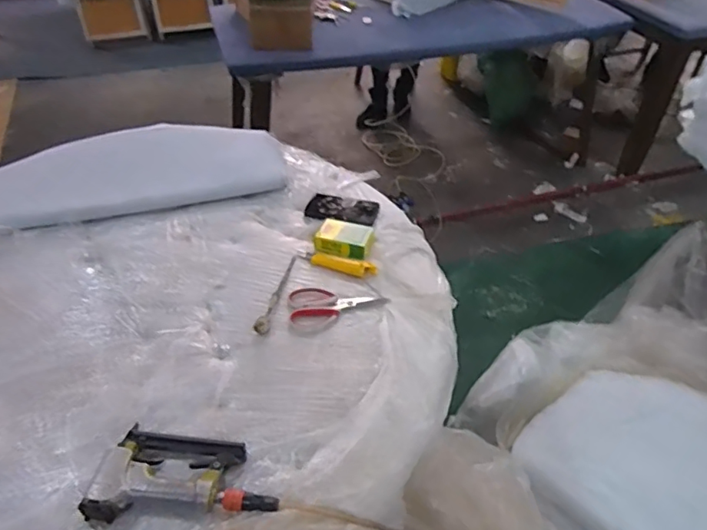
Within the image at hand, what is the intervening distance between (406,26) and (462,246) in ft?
3.309

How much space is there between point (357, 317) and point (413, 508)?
488 millimetres

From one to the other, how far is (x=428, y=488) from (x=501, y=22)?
2142 mm

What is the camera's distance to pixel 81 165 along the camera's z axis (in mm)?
1254

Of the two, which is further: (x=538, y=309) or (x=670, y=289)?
(x=538, y=309)

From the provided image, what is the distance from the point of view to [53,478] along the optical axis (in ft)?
2.477

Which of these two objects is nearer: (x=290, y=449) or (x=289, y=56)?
(x=290, y=449)

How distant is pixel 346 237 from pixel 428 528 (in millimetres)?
639

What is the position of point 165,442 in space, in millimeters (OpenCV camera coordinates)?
(-284, 269, 802)

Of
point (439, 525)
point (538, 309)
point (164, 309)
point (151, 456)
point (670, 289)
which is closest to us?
point (151, 456)

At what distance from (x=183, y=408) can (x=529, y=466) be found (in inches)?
32.01

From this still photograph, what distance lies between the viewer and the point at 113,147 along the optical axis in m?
1.338

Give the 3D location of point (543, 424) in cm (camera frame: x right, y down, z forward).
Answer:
(48.1, 40.4, 136.1)

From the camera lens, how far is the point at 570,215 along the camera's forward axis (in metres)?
2.549

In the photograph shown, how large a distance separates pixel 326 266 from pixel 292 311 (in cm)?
13.9

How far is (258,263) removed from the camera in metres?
1.100

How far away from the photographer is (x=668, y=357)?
4.868 feet

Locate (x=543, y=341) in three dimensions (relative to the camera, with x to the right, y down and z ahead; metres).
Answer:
(0.614, 0.247, 1.737)

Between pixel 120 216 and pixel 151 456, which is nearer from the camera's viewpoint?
pixel 151 456

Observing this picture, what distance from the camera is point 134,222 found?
3.908 feet

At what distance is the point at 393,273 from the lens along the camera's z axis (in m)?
1.077

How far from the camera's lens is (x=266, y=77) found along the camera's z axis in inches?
82.52

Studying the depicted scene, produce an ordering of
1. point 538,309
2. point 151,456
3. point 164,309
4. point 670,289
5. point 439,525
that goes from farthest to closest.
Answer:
point 538,309 → point 670,289 → point 439,525 → point 164,309 → point 151,456
